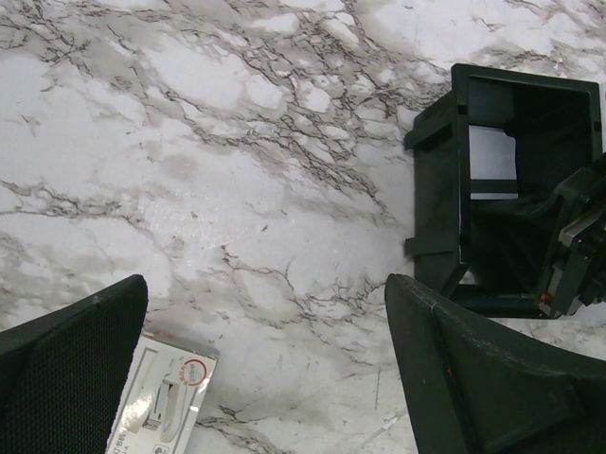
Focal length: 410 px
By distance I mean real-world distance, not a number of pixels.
**Question:** How much distance lies between point (x=104, y=107) and point (x=30, y=333), point to point? Use a full sentence.
**Answer:** Measured point to point, point (x=104, y=107) and point (x=30, y=333) are 26.4 cm apart.

**Question:** camera to point (x=30, y=333) distance pls
Use a full sentence.
**Answer:** The camera sees point (x=30, y=333) at a depth of 8.7 cm.

**Question:** What's the depth of point (x=213, y=245) in this frame? Use a full sentence.
**Answer:** The distance from the camera to point (x=213, y=245) is 31.3 cm.

**Question:** How much distance separates the camera from point (x=79, y=408)? Use a full sentence.
**Answer:** In camera coordinates, point (x=79, y=408) has a depth of 9.6 cm.

**Question:** please estimate depth for point (x=311, y=323)
Use a full sentence.
**Answer:** Point (x=311, y=323) is at a depth of 32.3 cm.

